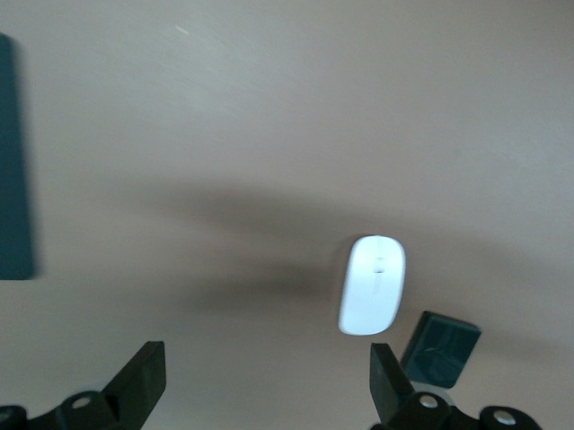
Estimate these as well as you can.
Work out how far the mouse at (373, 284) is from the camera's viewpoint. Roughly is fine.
349 mm
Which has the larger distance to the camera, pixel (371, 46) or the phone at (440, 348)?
The phone at (440, 348)
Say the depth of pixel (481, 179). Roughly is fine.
363 mm
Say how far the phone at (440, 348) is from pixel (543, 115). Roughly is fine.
275 mm
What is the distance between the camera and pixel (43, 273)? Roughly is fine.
322 mm
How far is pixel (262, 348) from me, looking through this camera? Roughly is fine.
374 mm
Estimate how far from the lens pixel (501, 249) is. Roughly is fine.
387 mm
